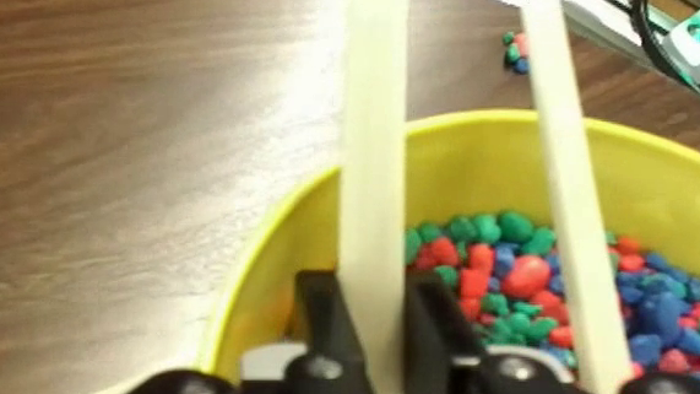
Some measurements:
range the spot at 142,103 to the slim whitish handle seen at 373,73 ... 5 inches
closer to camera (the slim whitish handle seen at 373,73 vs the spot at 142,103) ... the slim whitish handle seen at 373,73
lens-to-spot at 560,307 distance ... 8 inches
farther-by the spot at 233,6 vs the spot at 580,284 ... 5 inches
